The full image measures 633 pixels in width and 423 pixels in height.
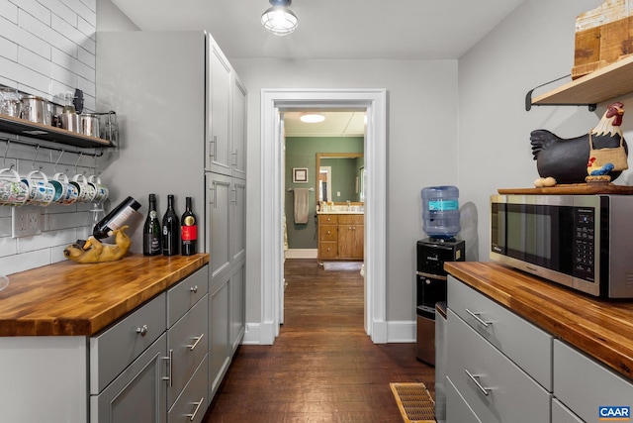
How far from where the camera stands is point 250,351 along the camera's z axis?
2580mm

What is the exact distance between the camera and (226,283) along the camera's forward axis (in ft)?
6.90

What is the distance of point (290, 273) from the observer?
5.20 m

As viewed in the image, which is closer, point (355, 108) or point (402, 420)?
point (402, 420)

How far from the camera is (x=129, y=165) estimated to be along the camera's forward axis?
176 cm

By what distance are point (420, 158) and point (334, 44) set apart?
1169 mm

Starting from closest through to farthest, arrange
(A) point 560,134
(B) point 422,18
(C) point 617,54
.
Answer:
(C) point 617,54 → (A) point 560,134 → (B) point 422,18

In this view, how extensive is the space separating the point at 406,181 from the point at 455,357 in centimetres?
160

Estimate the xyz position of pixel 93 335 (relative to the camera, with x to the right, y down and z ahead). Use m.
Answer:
(-0.60, 0.33, 0.85)

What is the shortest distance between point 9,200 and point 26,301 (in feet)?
1.52

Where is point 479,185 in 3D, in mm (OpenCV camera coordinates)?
(1238, -196, 2420)

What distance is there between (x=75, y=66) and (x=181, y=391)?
5.48 feet

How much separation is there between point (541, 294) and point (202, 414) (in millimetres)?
1681

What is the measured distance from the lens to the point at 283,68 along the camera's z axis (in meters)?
2.69

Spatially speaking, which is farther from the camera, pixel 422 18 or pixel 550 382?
pixel 422 18

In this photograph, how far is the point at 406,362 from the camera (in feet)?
7.98

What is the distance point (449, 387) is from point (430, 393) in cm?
60

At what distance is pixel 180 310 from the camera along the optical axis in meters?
1.39

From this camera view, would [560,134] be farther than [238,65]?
No

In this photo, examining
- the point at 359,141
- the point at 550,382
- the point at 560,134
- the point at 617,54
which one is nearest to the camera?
the point at 550,382

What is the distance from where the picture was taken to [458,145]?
274 cm

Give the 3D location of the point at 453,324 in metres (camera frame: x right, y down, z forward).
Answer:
(0.64, 0.53, 1.49)

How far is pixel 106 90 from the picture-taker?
1747 mm
